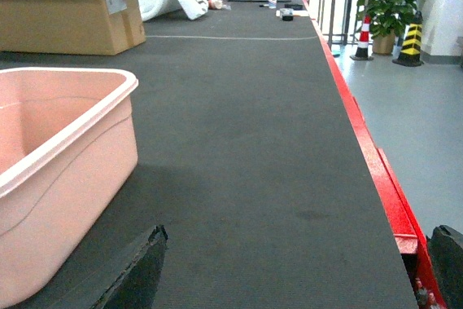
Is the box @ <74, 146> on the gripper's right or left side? Left.
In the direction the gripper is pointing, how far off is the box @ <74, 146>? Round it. 21 cm.
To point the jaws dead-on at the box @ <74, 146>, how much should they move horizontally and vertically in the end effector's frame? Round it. Left 21 cm and down 8 cm.
